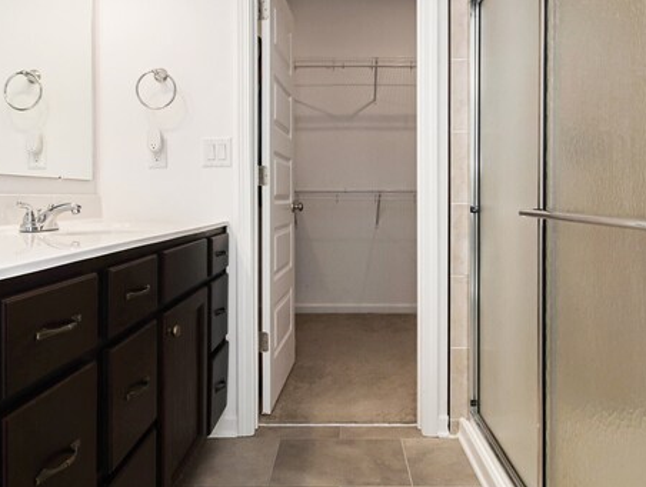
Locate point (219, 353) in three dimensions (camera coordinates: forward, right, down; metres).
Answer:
(1.80, -0.38, 0.40)

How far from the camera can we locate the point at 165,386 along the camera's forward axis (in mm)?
1288

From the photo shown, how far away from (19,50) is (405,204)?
2.92m

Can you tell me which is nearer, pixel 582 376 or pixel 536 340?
pixel 582 376

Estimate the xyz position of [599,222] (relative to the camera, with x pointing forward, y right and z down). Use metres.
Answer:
(0.89, 0.52, -0.04)

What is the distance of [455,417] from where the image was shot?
1934 mm

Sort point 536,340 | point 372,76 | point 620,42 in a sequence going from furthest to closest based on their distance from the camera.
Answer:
1. point 372,76
2. point 536,340
3. point 620,42

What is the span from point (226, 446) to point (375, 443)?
0.56m

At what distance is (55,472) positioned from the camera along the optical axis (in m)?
0.82

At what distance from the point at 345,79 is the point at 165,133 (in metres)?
2.24

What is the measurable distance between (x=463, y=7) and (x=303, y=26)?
88.4 inches

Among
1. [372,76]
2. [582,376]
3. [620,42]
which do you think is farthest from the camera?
[372,76]

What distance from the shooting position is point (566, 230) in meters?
1.06

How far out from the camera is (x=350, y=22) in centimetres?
372

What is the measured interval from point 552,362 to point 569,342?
0.35ft

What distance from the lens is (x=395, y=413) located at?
2136 mm

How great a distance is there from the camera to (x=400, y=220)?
3912mm

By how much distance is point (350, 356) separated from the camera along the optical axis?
2.90 metres

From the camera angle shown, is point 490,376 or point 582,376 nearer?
point 582,376

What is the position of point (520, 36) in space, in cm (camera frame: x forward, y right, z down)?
(131, 56, -59)

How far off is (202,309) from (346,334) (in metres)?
1.91

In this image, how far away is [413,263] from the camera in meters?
3.94

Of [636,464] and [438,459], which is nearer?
[636,464]
